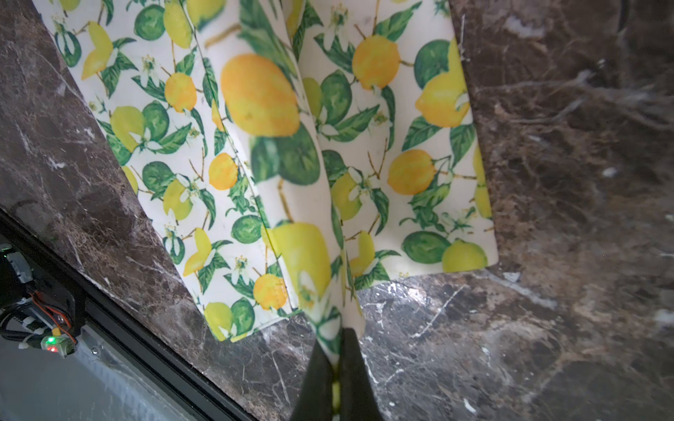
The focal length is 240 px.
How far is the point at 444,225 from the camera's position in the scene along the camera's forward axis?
125 mm

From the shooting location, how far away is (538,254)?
117 mm

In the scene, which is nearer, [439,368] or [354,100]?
[354,100]

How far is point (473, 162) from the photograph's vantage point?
0.115 m

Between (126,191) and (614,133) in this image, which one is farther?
(126,191)

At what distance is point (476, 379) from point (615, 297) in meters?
0.080

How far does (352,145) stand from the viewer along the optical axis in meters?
0.129

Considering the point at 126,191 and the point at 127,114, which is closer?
the point at 127,114

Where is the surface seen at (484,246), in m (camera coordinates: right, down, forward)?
(0.077, 0.018, 0.122)

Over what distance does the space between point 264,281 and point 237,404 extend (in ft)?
0.499

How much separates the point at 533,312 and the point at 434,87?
12.0 cm

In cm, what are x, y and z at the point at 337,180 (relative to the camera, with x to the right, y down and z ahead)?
(0.1, -1.5, 13.5)

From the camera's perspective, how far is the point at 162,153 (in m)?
0.166

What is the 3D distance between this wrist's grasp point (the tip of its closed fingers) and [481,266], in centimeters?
8.6

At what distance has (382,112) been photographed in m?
0.122

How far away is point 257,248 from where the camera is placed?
15.7cm

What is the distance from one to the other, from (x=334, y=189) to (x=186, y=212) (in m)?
0.114

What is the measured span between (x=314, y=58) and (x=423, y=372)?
0.613 feet

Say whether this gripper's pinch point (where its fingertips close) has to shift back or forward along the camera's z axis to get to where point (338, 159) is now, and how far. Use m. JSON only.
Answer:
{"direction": "forward", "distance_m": 0.037}

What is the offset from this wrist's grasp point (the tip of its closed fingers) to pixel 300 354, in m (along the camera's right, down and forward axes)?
(-0.028, 0.055, 0.088)

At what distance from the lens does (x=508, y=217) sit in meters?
0.118

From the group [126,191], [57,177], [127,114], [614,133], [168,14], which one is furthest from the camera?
[57,177]

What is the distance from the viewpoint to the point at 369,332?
159 mm

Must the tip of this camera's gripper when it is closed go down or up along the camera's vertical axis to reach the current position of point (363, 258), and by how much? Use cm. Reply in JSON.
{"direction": "up", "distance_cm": 2.3}

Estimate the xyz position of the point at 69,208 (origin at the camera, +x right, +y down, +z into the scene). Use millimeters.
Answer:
(-273, 0, 241)

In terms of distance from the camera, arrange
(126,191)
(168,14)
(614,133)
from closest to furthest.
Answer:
(614,133)
(168,14)
(126,191)
